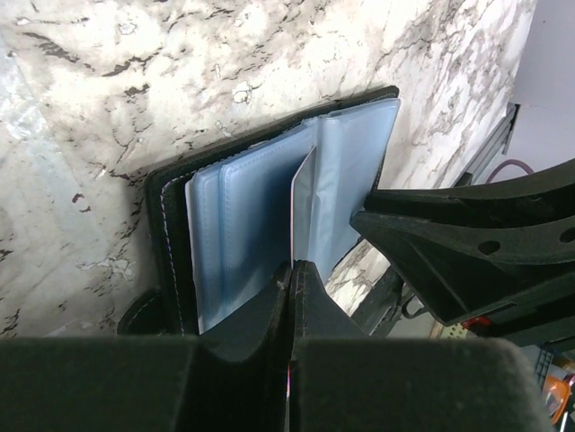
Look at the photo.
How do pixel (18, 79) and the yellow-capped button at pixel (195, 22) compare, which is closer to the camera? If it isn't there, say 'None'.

None

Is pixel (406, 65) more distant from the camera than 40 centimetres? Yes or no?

No

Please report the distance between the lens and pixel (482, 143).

50.6 centimetres

